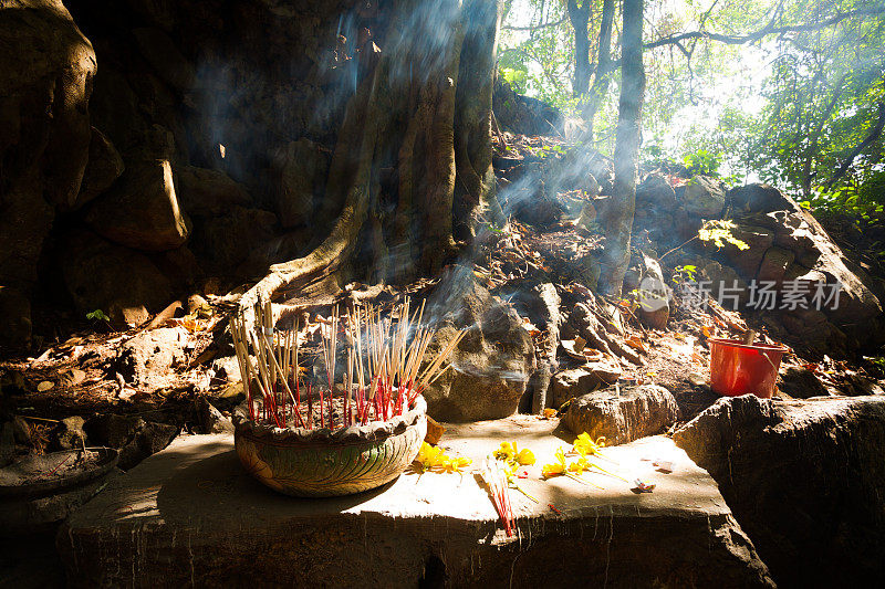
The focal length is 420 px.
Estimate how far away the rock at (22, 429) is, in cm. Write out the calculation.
Edges: (19, 415), (22, 443)
Real size ~ 14.8 cm
Size in pixels = sqrt((22 - 19)**2 + (443 - 415)**2) = 28 px
Distance from the camera = focal length * real size / size in pixels = 420 * 14.8 / 28 = 222.0 cm
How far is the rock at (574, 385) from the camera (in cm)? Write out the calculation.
Edges: (548, 404), (598, 378)
Real size ~ 40.4 cm
Size in pixels = sqrt((598 - 548)**2 + (404 - 378)**2) = 56 px
Distance from the camera = focal length * real size / size in pixels = 420 * 40.4 / 56 = 303.0 cm
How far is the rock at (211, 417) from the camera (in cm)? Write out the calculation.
Edges: (195, 399), (232, 431)
Real size ~ 28.9 cm
Size in pixels = sqrt((232 - 195)**2 + (431 - 399)**2) = 49 px
Distance from the camera = focal length * real size / size in pixels = 420 * 28.9 / 49 = 247.7 cm
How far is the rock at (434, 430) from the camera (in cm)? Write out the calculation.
Edges: (437, 421), (425, 442)
Real size ~ 12.2 cm
Size in pixels = sqrt((437 - 425)**2 + (442 - 421)**2) = 24 px
Distance from the camera = focal length * real size / size in pixels = 420 * 12.2 / 24 = 213.5 cm
